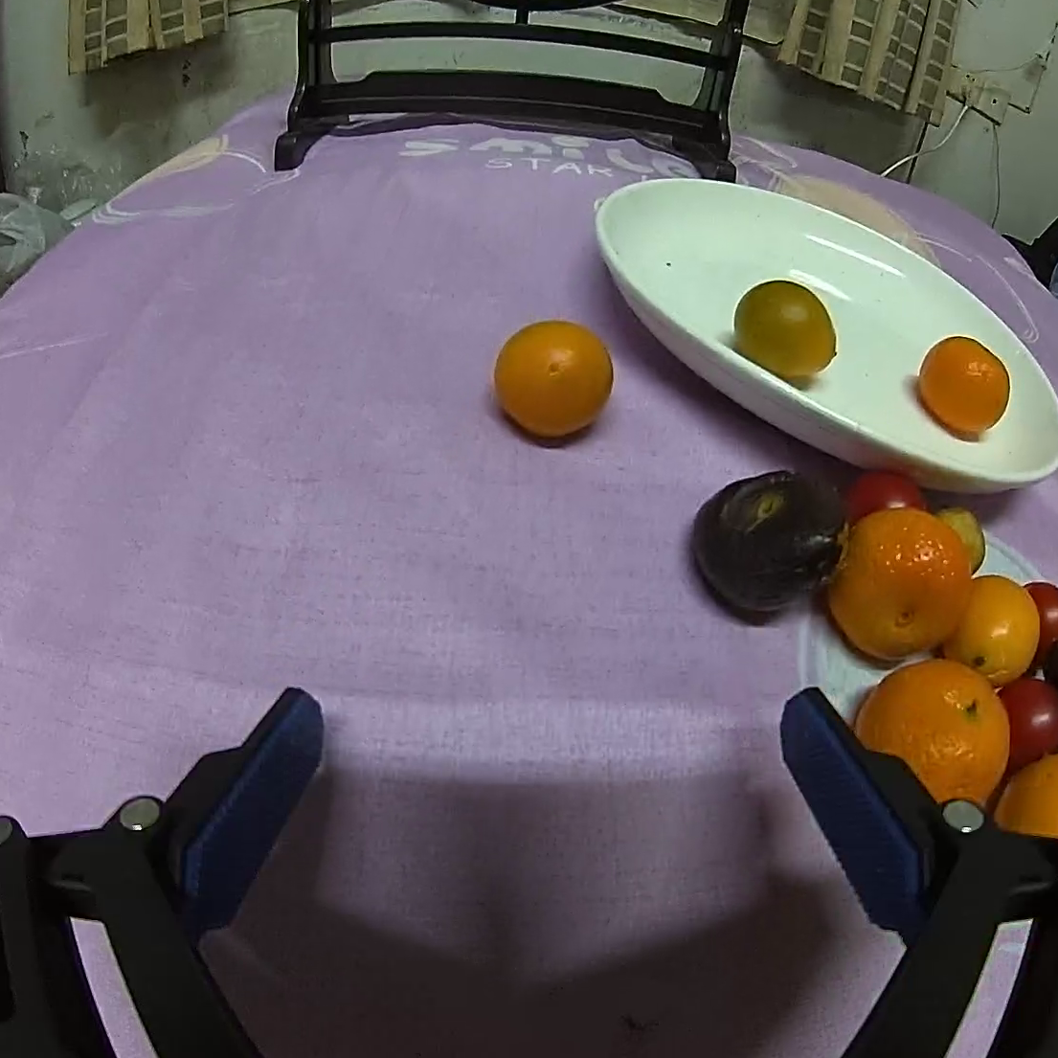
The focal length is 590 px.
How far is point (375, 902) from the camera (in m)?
0.100
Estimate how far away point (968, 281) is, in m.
0.366
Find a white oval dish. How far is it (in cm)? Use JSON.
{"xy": [685, 244], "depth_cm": 28.6}
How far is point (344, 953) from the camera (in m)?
0.091
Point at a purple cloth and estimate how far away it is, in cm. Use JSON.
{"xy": [551, 910], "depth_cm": 10.4}
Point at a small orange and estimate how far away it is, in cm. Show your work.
Location: (551, 378)
Endpoints: (512, 336), (595, 419)
Span in the image = √((595 − 512)² + (419 − 336)²) = 117 px
Physical span ≈ 3.6 cm
Distance from the camera = focal length × physical span / span in the image = 590 × 3.6 / 117 = 18.2 cm
